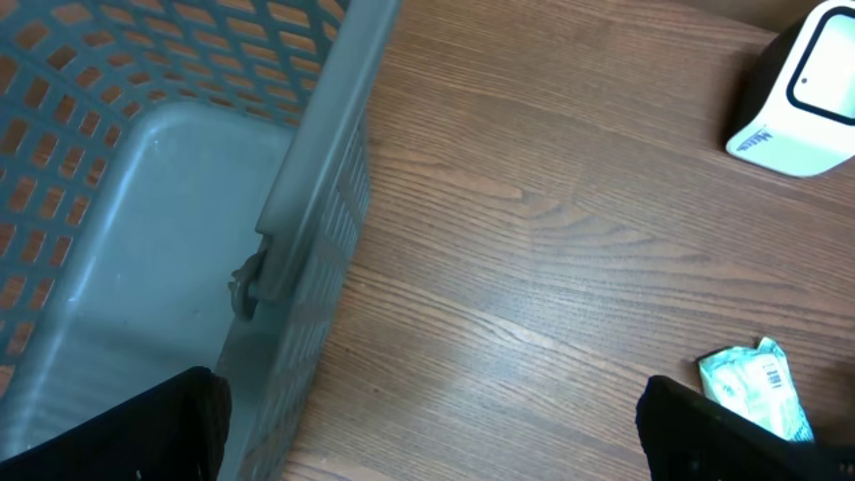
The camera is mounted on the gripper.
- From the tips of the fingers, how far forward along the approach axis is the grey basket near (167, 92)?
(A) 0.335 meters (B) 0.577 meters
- A
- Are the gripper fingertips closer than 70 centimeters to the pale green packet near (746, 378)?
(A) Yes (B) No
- A
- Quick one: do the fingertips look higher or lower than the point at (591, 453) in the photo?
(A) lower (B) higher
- B
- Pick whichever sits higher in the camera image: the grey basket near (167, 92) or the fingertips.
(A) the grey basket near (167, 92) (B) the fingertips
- A
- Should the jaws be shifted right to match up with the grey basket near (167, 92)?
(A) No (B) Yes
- A
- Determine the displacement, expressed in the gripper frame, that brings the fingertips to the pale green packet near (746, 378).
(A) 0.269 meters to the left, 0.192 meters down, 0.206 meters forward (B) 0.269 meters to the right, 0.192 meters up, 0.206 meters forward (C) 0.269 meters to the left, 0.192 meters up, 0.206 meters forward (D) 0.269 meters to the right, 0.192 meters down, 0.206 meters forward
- D
